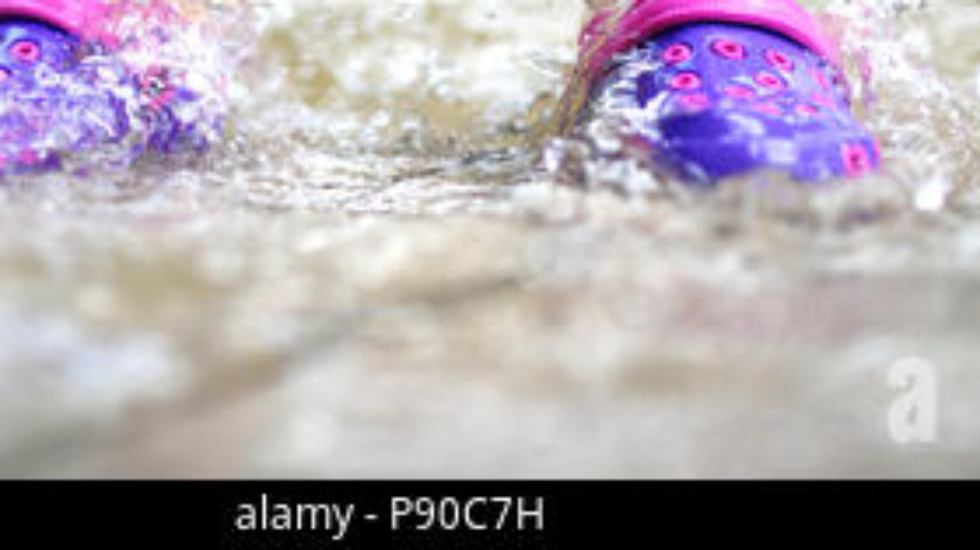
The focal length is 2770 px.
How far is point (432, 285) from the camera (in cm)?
83.1
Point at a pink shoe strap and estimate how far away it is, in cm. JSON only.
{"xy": [698, 8], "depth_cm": 96.1}
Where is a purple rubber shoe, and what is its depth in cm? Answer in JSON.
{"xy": [43, 85], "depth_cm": 97.2}
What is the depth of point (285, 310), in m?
0.810
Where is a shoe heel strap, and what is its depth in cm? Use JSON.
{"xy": [40, 5], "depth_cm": 100.9}
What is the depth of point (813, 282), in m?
0.825
